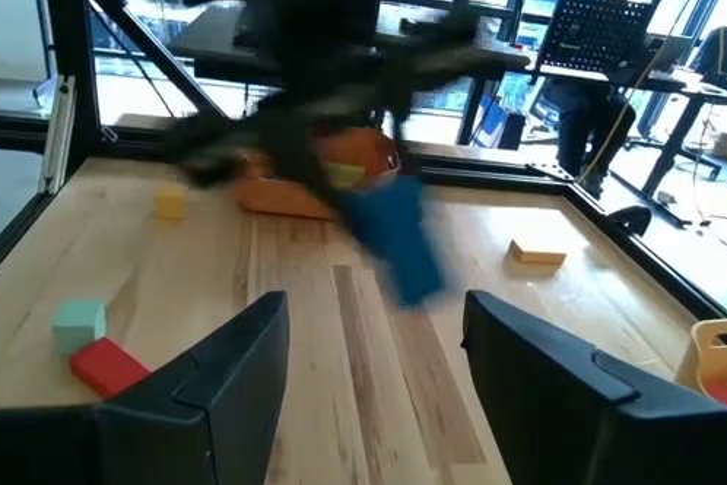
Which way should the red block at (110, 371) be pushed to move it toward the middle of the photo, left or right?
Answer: right
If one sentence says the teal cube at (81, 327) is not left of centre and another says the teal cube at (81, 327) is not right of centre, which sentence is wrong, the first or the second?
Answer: the first
